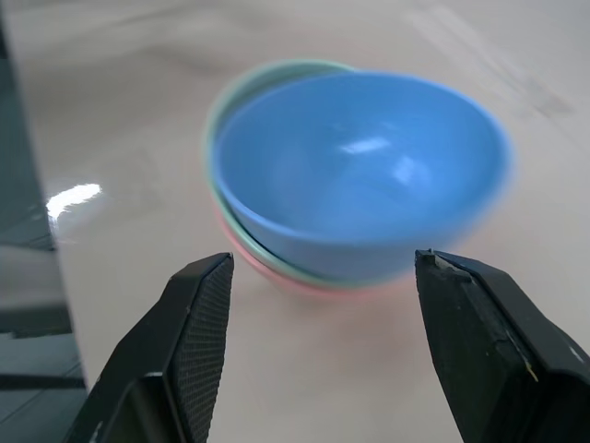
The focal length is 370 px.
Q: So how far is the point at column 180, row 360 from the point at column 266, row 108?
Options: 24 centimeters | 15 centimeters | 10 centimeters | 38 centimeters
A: 15 centimeters
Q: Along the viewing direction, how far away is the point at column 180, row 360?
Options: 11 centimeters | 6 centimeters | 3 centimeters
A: 6 centimeters
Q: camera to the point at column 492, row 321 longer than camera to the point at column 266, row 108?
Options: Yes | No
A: No
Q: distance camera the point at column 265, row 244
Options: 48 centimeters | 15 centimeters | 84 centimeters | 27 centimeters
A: 15 centimeters
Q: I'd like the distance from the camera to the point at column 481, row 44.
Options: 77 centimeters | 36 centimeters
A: 36 centimeters
